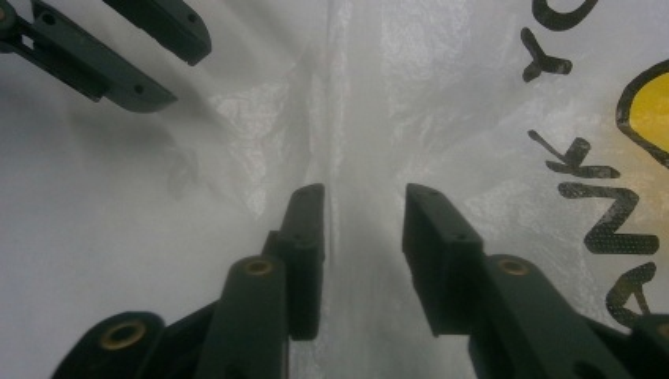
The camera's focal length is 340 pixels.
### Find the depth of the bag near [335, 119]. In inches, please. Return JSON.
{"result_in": 5.7}

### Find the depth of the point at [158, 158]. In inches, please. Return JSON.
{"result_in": 5.6}

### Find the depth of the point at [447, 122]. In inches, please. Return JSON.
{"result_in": 5.8}

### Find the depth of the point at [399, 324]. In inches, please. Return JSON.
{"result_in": 3.8}

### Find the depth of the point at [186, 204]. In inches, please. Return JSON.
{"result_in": 5.2}

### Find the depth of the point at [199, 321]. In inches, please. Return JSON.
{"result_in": 2.4}

